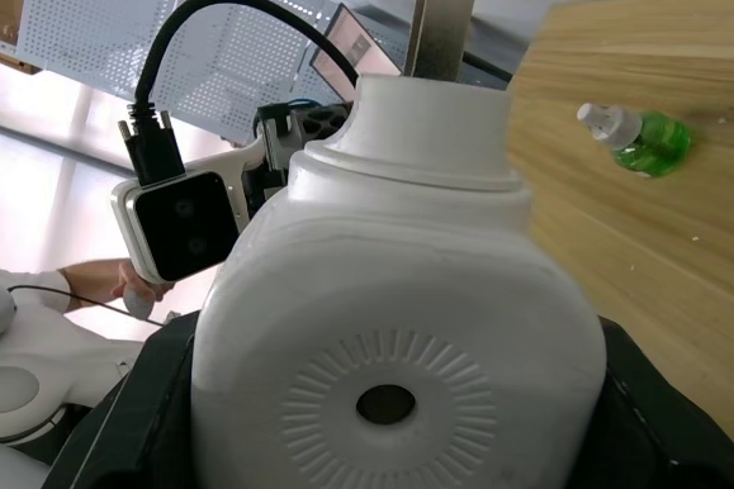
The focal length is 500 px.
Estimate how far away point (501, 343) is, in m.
0.066
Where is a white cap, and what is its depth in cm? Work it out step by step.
Position in the image: (614, 124)
Edge pixels: (579, 112), (636, 135)
Apparent size = √((636 − 579)² + (135 − 112)²) = 61 px
Physical size ≈ 4.2 cm
Distance from the camera = focal length × physical size / apparent size = 500 × 4.2 / 61 = 34.4 cm
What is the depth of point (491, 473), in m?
0.073
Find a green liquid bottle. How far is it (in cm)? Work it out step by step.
Position in the image: (650, 142)
Edge pixels: (620, 165), (639, 114)
Apparent size = √((639 − 620)² + (165 − 114)²) = 54 px
Physical size ≈ 3.8 cm
Distance from the camera = focal length × physical size / apparent size = 500 × 3.8 / 54 = 35.2 cm
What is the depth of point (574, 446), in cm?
7.2
